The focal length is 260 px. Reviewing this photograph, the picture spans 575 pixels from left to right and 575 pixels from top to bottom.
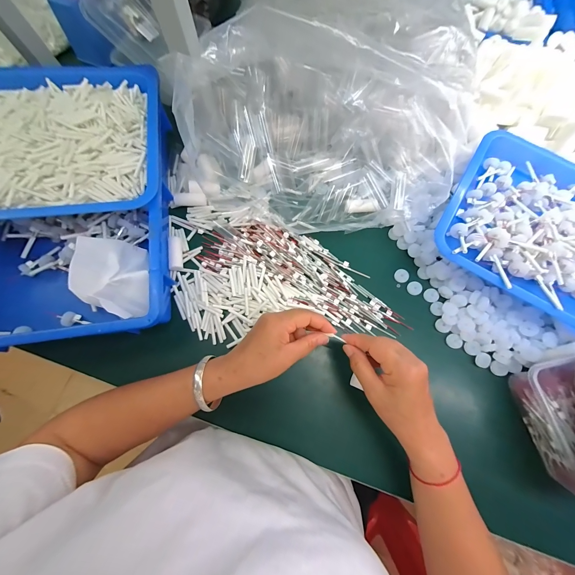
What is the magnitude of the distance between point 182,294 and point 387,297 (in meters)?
0.311

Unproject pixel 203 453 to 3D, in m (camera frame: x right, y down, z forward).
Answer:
(-0.089, 0.176, 0.272)

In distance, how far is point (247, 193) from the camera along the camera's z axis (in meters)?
0.432

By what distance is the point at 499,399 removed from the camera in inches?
14.27

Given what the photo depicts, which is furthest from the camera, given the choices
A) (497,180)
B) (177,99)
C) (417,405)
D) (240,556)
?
(497,180)

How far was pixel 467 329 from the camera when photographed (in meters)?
0.370

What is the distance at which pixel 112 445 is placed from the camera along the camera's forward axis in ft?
0.906

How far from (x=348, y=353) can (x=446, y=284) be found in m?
0.205

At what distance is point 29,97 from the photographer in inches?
14.27

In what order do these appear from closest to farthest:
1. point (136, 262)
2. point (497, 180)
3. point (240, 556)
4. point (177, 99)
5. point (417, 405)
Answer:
point (240, 556) < point (417, 405) < point (177, 99) < point (136, 262) < point (497, 180)

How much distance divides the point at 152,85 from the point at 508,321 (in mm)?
635

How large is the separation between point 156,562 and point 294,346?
193mm

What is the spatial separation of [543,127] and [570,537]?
60.9 centimetres

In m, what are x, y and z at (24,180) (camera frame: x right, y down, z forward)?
(-0.327, -0.132, 0.320)

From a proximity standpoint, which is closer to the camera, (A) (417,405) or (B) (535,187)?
(A) (417,405)

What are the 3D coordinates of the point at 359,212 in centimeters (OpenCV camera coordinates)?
(11.5, -12.1, 41.5)

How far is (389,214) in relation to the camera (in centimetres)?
37.9

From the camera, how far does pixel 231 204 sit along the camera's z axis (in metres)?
0.428

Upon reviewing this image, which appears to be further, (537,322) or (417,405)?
(537,322)

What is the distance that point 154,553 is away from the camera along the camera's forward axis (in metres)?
0.176

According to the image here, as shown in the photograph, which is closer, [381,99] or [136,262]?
[136,262]

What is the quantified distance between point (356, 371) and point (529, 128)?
1.747ft

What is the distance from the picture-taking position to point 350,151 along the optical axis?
1.335 ft
